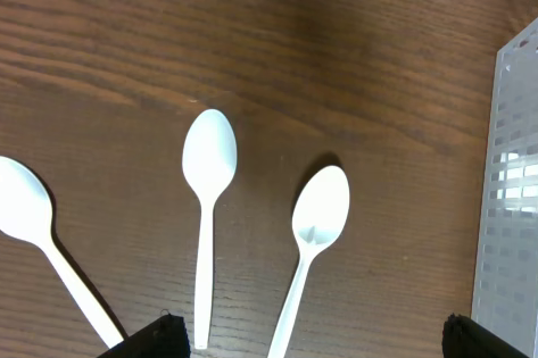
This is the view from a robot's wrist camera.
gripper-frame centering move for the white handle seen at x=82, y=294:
15.5 cm left; 9.3 cm down
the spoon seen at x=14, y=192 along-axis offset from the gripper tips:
15.3 cm
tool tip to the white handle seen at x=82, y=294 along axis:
12.7 cm
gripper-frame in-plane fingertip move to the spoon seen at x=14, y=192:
19.9 cm left; 2.8 cm down
